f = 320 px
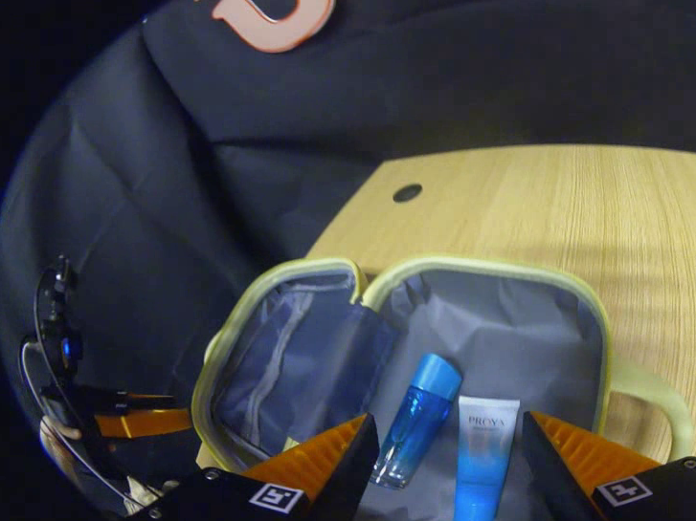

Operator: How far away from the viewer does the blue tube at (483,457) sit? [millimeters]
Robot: Along the camera's viewing axis, the blue tube at (483,457) is 168 millimetres out.
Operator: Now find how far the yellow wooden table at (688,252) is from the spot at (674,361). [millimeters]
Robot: The segment joining the spot at (674,361) and the yellow wooden table at (688,252) has a length of 152 millimetres.
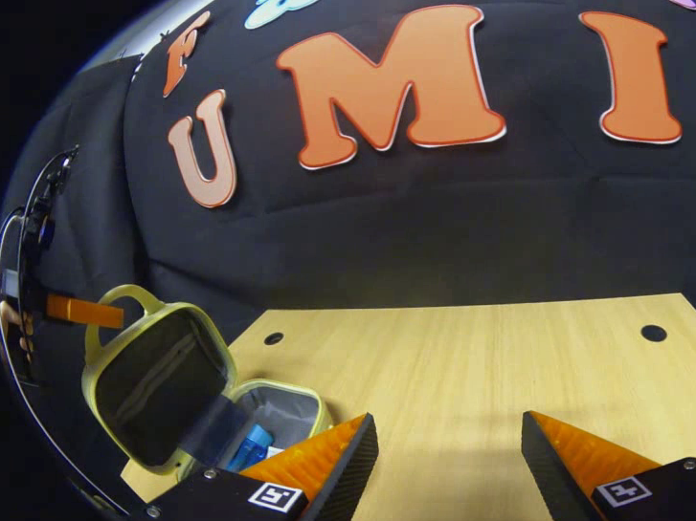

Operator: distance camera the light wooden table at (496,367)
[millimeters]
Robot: From where the picture was taken, the light wooden table at (496,367) is about 438 millimetres away.
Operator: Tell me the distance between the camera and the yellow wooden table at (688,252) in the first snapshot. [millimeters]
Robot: The distance between the camera and the yellow wooden table at (688,252) in the first snapshot comes out to 178 millimetres.
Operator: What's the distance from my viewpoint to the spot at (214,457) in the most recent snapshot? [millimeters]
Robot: The spot at (214,457) in the most recent snapshot lies at roughly 380 millimetres from the camera.
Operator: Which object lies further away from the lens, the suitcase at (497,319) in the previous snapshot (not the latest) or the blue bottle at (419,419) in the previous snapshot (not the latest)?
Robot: As for the suitcase at (497,319) in the previous snapshot (not the latest) and the blue bottle at (419,419) in the previous snapshot (not the latest), the farther away is the suitcase.
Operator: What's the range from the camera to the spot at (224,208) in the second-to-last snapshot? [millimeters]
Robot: In camera coordinates, the spot at (224,208) in the second-to-last snapshot has a depth of 819 millimetres.
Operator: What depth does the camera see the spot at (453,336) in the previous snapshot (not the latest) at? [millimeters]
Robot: The z-distance from the camera to the spot at (453,336) in the previous snapshot (not the latest) is 290 millimetres.
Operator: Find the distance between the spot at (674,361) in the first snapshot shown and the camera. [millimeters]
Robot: Seen from the camera, the spot at (674,361) in the first snapshot shown lies at a depth of 139 millimetres.
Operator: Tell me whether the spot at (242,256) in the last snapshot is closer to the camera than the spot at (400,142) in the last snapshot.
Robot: No
